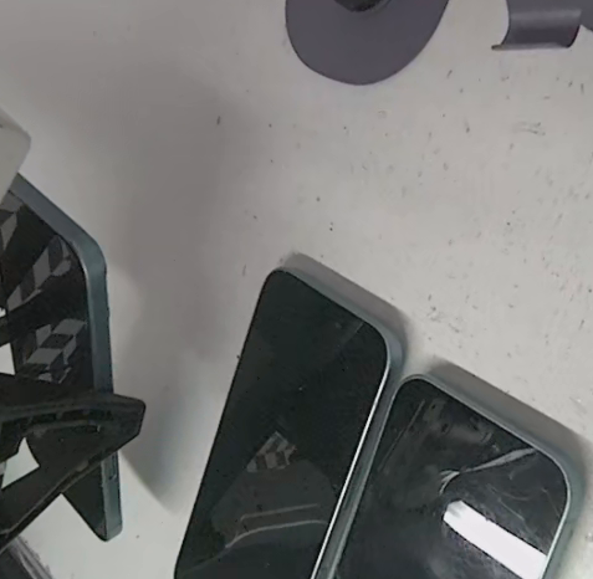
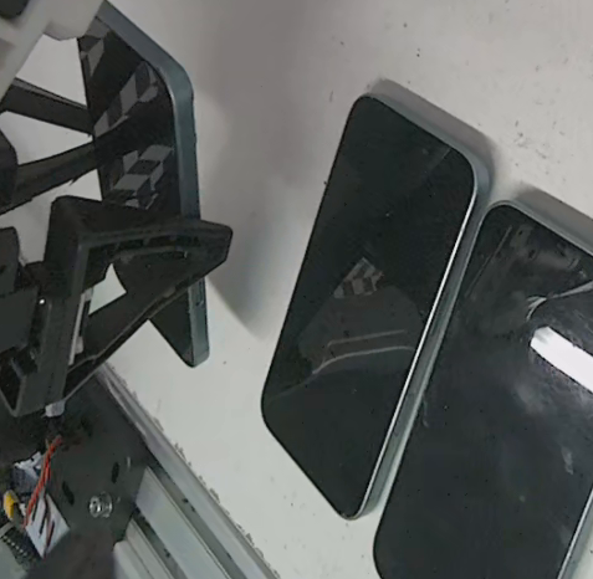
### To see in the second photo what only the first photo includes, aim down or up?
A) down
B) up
B)

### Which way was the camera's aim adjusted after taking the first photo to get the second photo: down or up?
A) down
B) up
A)

